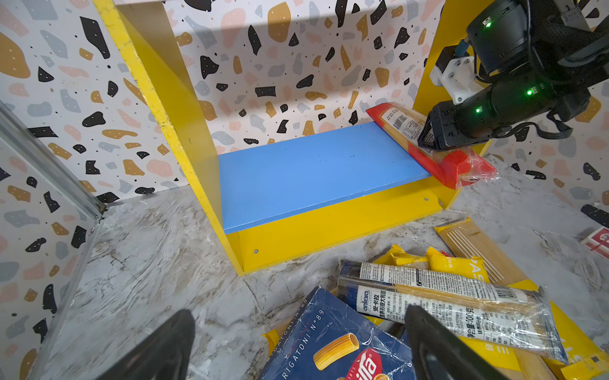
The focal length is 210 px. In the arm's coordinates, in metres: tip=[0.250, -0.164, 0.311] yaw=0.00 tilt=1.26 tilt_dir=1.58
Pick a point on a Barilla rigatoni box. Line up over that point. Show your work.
Barilla rigatoni box: pixel (330, 346)
Where the gripper would land: below the picture
Offset right in the picture ≈ 0.034 m
Offset up in the picture ≈ 0.043 m
Picture right, in the arm's axes = (cos(yaw), sin(yaw)) = (cos(0.00), sin(0.00)) = (1.000, 0.000)
Picture up, in the arm's axes = (-sin(yaw), cos(yaw)) = (0.000, 1.000)
Move = offset right * picture right + offset up * picture up = 0.034 * (1.000, 0.000) + 0.043 * (0.000, 1.000) = (0.034, 0.043) m
New position = tip + move = (0.250, -0.164) + (0.034, 0.043) = (0.284, -0.121) m
Length of the move = sqrt(0.034^2 + 0.043^2) = 0.055 m
Lined up already (within 0.02 m)? 0.055 >= 0.02, so no
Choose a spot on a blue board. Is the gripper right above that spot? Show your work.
Blue board: pixel (286, 178)
Where the gripper would land: below the picture
Offset right in the picture ≈ -0.027 m
Offset up in the picture ≈ 0.284 m
Picture right, in the arm's axes = (cos(yaw), sin(yaw)) = (cos(0.00), sin(0.00)) = (1.000, 0.000)
Picture up, in the arm's axes = (-sin(yaw), cos(yaw)) = (0.000, 1.000)
Move = offset right * picture right + offset up * picture up = -0.027 * (1.000, 0.000) + 0.284 * (0.000, 1.000) = (-0.027, 0.284) m
New position = tip + move = (0.250, -0.164) + (-0.027, 0.284) = (0.223, 0.120) m
Length of the move = sqrt((-0.027)^2 + 0.284^2) = 0.285 m
Lined up (within 0.02 m)? 0.285 >= 0.02, so no
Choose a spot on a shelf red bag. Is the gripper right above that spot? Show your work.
Shelf red bag: pixel (457, 167)
Where the gripper would land: below the picture
Offset right in the picture ≈ 0.258 m
Offset up in the picture ≈ 0.252 m
Picture right, in the arm's axes = (cos(yaw), sin(yaw)) = (cos(0.00), sin(0.00)) = (1.000, 0.000)
Picture up, in the arm's axes = (-sin(yaw), cos(yaw)) = (0.000, 1.000)
Move = offset right * picture right + offset up * picture up = 0.258 * (1.000, 0.000) + 0.252 * (0.000, 1.000) = (0.258, 0.252) m
New position = tip + move = (0.250, -0.164) + (0.258, 0.252) = (0.508, 0.088) m
Length of the move = sqrt(0.258^2 + 0.252^2) = 0.361 m
Lined up (within 0.02 m)? 0.361 >= 0.02, so no
